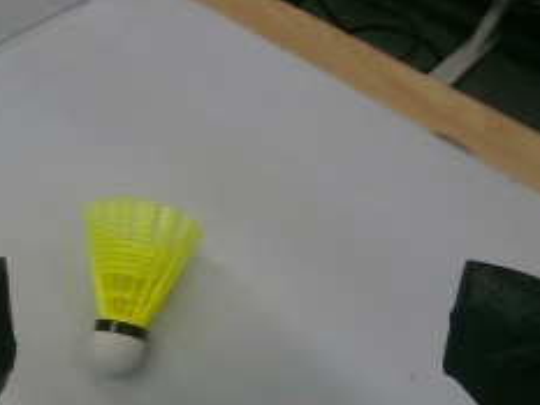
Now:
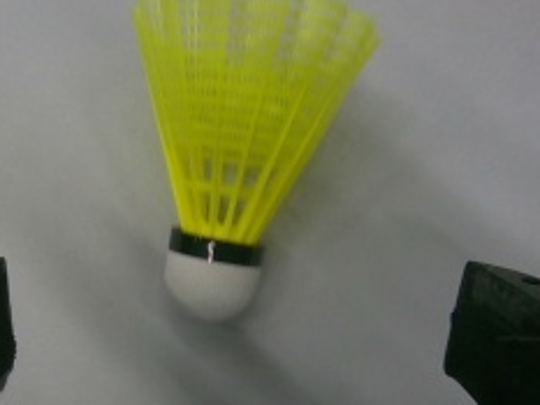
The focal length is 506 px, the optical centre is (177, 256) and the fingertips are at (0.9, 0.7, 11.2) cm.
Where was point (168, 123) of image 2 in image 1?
[97, 263]
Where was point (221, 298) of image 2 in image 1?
[122, 355]
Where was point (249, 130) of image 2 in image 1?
[137, 265]
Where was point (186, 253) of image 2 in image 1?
[103, 330]
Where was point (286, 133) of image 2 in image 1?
[156, 267]
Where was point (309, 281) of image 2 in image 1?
[176, 358]
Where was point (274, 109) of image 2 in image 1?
[150, 255]
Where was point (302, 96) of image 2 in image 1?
[164, 251]
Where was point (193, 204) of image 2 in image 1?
[108, 304]
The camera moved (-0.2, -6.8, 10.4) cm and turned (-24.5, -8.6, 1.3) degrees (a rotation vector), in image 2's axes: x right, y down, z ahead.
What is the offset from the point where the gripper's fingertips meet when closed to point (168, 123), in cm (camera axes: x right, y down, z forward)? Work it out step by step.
Same point in image 1: (97, 263)
Lens distortion: small
Corrected for the turn = (97, 263) rotated by (24.5, 8.6, -1.3) degrees = (169, 36)
Shift in y = 36 − 123 = -87 px
Pixels from centre = 36 − 256 = -220 px
Depth = (focal length × move down − pixels from centre × move ahead) / shift = (506 × (-6.8) − (-220) × 10.4) / (-87) = (-3440.8 − (-2288)) / (-87) = -1152.8 / (-87) = 13.3 cm
Right of the camera = (x − centre x) × depth / focal length = (168 − 177) × 13.3 / 506 = -0.2 cm
Down from the camera = (y − centre y) × depth / focal length = (123 − 256) × 13.3 / 506 = -3.5 cm
Offset = (right, down, depth) − fingertips = (-0.2, -3.5, 13.3) − (0.9, 0.7, 11.2) = (-1.1, -4.2, 2.1) cm
Would closing now pinch that exact spot? no
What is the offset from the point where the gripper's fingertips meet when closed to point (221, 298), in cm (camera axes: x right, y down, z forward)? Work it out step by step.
Same point in image 1: (122, 355)
Lens distortion: small
Corrected for the turn = (122, 355) rotated by (24.5, 8.6, -1.3) degrees = (199, 135)
Shift in y = 135 − 298 = -163 px
Pixels from centre = 135 − 256 = -121 px
Depth = (focal length × move down − pixels from centre × move ahead) / shift = (506 × (-6.8) − (-121) × 10.4) / (-163) = (-3440.8 − (-1258.4)) / (-163) = -2182.4 / (-163) = 13.4 cm
Right of the camera = (x − centre x) × depth / focal length = (221 − 177) × 13.4 / 506 = 1.2 cm
Down from the camera = (y − centre y) × depth / focal length = (298 − 256) × 13.4 / 506 = 1.1 cm
Offset = (right, down, depth) − fingertips = (1.2, 1.1, 13.4) − (0.9, 0.7, 11.2) = (0.3, 0.4, 2.2) cm
Would closing now pinch that exact spot? no
